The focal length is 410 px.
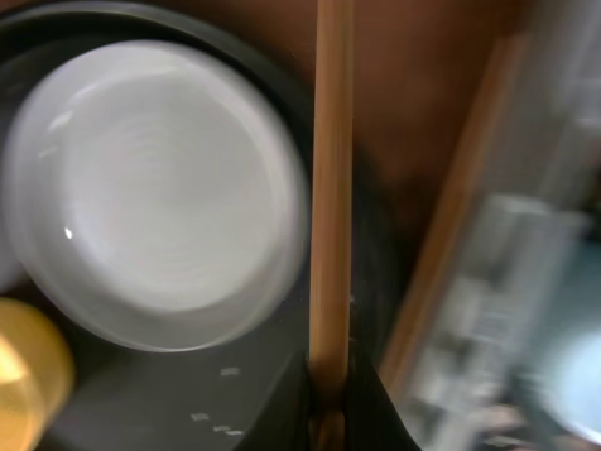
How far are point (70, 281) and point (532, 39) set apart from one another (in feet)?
1.043

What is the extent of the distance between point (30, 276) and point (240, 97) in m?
0.205

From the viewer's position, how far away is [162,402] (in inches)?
11.99

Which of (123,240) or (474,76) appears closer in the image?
(474,76)

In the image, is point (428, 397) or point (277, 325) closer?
point (428, 397)

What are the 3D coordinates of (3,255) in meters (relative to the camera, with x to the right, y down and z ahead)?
(-0.213, 0.022, 0.301)

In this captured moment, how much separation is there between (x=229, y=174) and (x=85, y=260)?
12.2 centimetres

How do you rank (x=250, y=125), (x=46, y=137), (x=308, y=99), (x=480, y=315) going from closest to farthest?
(x=480, y=315) → (x=308, y=99) → (x=250, y=125) → (x=46, y=137)

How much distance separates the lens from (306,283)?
261 mm

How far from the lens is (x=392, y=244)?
245 mm

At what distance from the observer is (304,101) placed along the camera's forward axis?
221mm

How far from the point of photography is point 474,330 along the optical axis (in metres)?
0.185

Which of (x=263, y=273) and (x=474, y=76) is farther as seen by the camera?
(x=263, y=273)

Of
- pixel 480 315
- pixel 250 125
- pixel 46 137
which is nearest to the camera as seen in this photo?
pixel 480 315

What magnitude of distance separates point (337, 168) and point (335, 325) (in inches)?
1.21

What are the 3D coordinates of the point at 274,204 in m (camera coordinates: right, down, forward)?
(-0.015, -0.013, 0.250)

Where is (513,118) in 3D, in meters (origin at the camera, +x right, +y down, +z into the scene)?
(0.119, -0.060, 0.222)

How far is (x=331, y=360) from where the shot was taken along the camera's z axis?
78 mm

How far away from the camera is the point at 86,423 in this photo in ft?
1.059

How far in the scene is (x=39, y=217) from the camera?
275mm

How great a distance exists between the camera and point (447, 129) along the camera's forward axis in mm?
230

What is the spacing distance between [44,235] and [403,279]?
0.772 ft

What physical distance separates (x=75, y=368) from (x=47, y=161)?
15.5 cm
